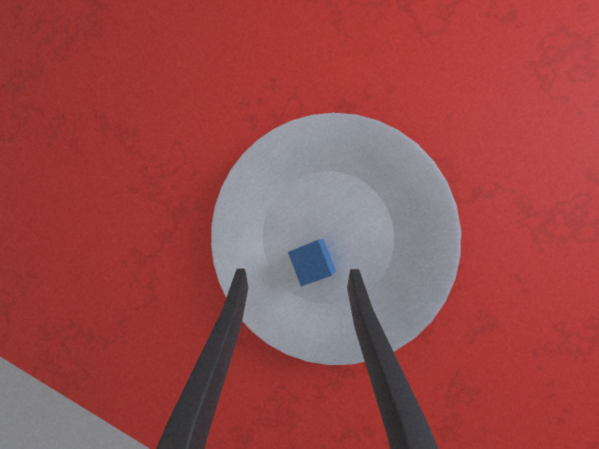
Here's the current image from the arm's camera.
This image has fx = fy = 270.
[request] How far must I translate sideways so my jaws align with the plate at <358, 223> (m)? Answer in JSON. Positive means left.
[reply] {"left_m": -0.050}
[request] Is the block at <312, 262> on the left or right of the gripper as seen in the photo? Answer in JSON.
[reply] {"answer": "right"}
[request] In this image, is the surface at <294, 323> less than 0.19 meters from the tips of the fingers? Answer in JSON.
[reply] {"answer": true}
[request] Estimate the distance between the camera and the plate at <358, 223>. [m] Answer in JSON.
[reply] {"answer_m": 0.216}
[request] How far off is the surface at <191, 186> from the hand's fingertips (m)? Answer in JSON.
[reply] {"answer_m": 0.169}
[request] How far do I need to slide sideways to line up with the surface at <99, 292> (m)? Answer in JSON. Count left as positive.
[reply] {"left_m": 0.220}
